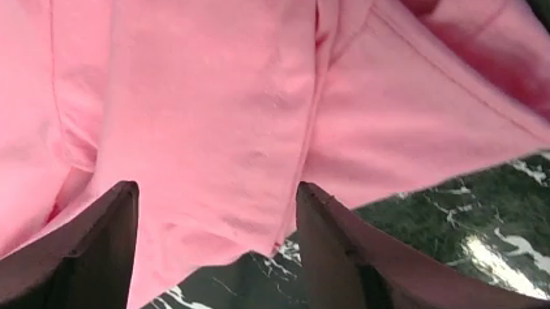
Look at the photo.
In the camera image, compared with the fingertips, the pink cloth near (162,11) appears higher.
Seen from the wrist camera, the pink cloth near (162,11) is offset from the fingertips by 2.1 cm left.
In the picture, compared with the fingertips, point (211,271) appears lower.
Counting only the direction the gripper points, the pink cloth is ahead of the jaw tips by 7.7 cm.
